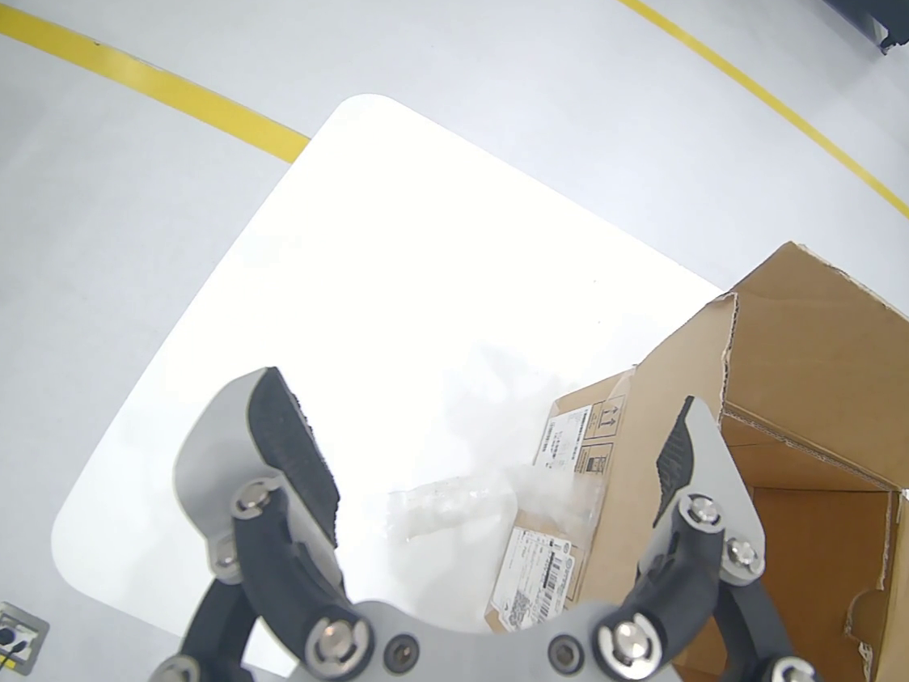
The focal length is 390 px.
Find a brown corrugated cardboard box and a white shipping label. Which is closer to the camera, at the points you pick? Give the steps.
Brown corrugated cardboard box: pixel (838, 405), depth ≈ 28.6 cm
White shipping label: pixel (564, 432), depth ≈ 38.0 cm
Compare the depths: 28.6 < 38.0
Closer: brown corrugated cardboard box
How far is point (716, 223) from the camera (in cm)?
144.8
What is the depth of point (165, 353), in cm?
35.0
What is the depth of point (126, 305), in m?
0.864
